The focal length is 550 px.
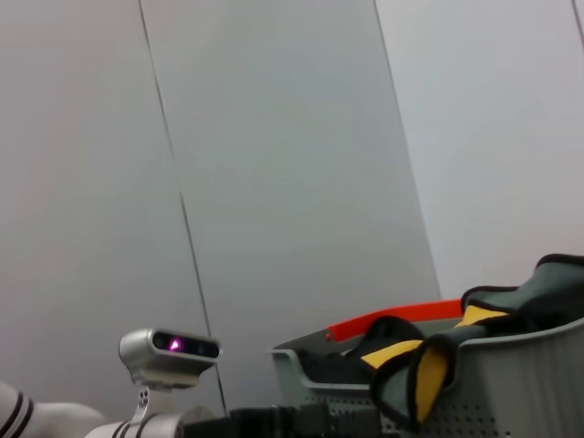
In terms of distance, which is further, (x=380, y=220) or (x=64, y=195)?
(x=380, y=220)

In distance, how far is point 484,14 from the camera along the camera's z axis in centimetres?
78.9

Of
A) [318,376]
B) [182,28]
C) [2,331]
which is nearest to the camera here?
[318,376]

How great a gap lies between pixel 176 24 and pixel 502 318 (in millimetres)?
588

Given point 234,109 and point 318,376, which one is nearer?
point 318,376

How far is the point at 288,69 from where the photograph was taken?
86.1 cm

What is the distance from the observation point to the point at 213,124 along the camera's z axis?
81.2 cm

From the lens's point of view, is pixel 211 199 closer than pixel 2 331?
No

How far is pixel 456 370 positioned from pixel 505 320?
11.2cm

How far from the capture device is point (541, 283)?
0.543 m

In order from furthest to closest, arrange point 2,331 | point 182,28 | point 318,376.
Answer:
point 182,28
point 2,331
point 318,376

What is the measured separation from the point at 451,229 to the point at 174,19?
527 mm

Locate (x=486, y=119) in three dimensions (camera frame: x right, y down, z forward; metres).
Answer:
(0.275, -0.148, 0.812)

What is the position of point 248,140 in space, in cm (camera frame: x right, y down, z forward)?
(-7.4, -12.1, 83.0)

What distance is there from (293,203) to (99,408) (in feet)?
1.270

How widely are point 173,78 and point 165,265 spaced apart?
26.6 centimetres

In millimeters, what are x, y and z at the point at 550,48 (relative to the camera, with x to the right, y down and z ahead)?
(327, -223, 724)

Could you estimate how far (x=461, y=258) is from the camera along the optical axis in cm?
88.6

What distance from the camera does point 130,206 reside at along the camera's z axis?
759 millimetres

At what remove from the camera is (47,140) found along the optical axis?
0.720m

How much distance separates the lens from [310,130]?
86.9 cm

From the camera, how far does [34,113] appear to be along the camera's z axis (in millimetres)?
714

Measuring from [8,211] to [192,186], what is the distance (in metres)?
0.234
